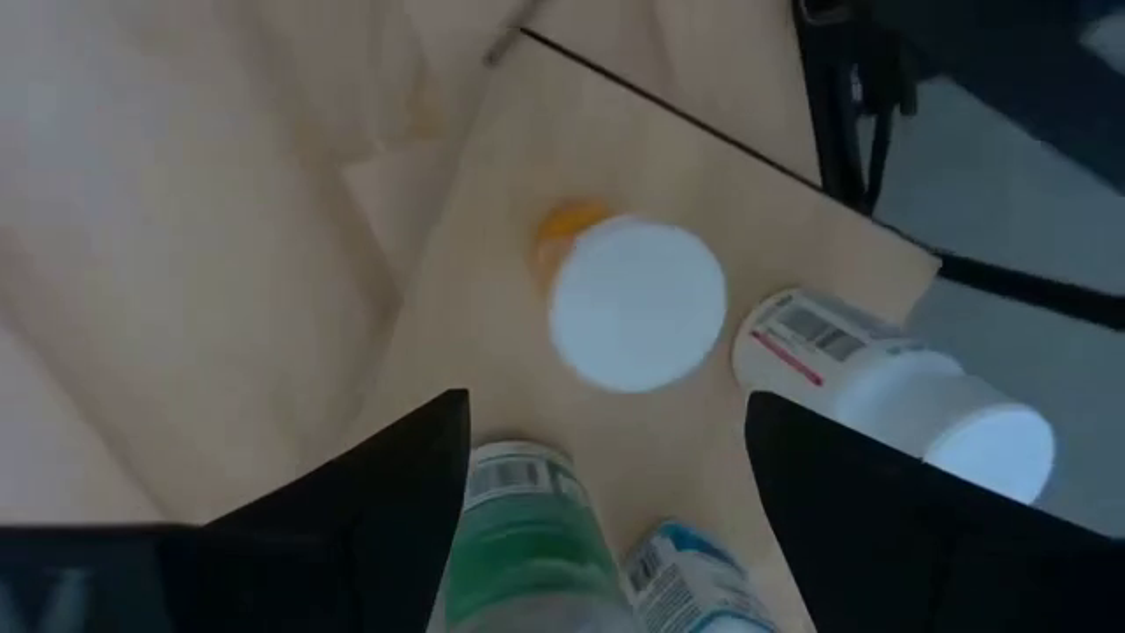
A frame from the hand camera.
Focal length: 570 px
How much is the width of the white cap at (638, 292) (inches)? -> 2 in
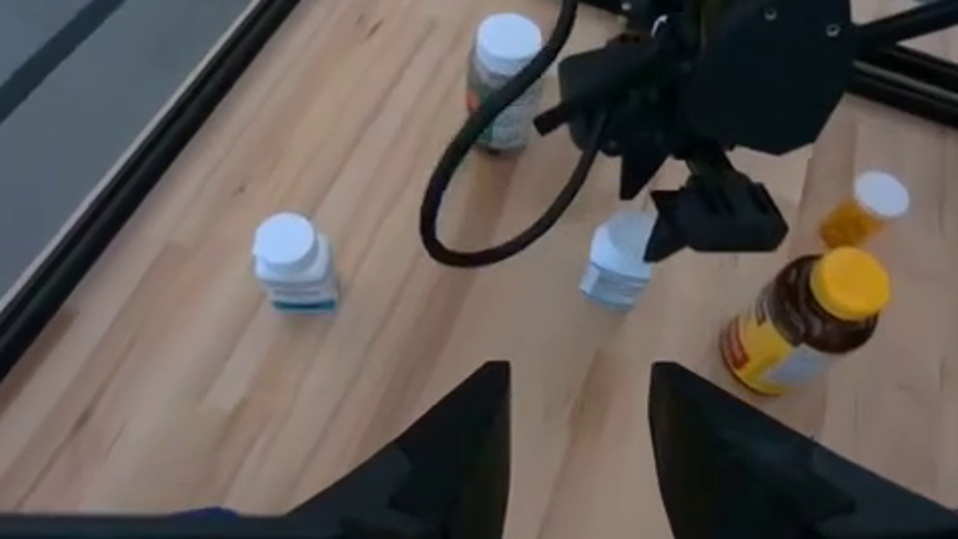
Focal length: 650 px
How much is the width of the white bottle at (291, 247) (inches)? -> 2 in
